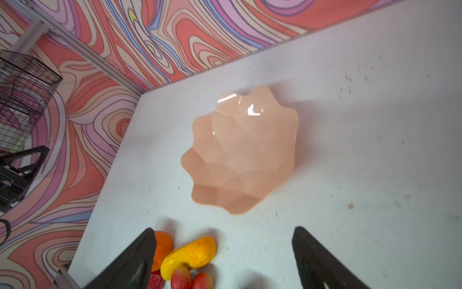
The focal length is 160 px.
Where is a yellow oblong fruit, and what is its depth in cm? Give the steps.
Pixel: (193, 256)
Opposite edges: (160, 271), (216, 245)
Size in pixels = √((216 − 160)² + (271 − 245)²) = 62 px
Actual size ≈ 11.9 cm
Depth = focal length × actual size ÷ size in pixels = 160 × 11.9 ÷ 62 = 30.7 cm
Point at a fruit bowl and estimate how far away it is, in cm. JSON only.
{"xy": [238, 161], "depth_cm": 36.4}
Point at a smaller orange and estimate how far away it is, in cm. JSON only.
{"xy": [164, 247], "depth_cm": 35.5}
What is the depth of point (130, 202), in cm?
51.8
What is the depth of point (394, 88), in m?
0.273
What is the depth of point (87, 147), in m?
0.680
